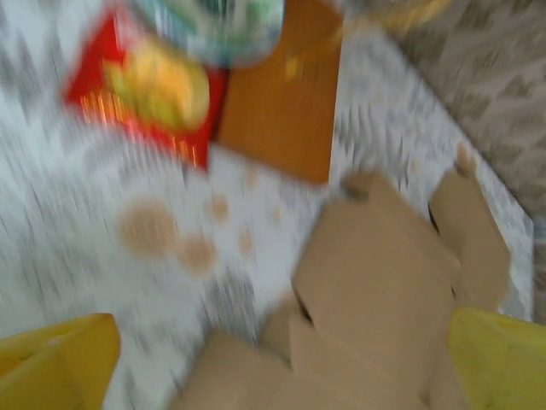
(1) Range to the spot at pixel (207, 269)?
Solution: 25.4 cm
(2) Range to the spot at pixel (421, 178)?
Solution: 46.5 cm
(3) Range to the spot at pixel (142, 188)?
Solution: 23.2 cm
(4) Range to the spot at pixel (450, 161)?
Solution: 52.9 cm
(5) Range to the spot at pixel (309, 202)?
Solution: 32.8 cm
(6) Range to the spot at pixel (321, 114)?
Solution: 32.9 cm
